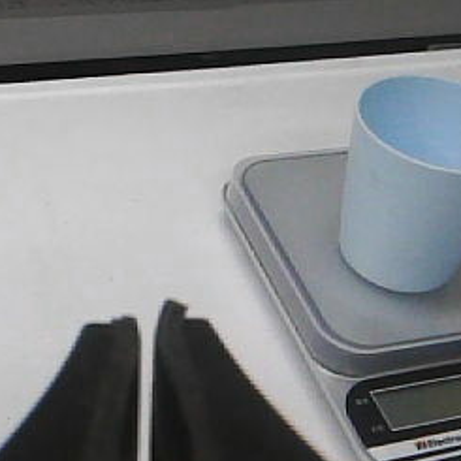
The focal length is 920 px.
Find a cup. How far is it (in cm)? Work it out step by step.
Location: (437, 147)
Opposite edges: (411, 292), (450, 81)
Size in pixels = √((450 − 411)² + (292 − 81)²) = 215 px
True size ≈ 10.0 cm
Distance from the camera = focal length × true size ÷ size in pixels = 920 × 10.0 ÷ 215 = 42.8 cm
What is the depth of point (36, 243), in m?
0.501
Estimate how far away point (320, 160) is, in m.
0.519
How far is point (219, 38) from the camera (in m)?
0.667
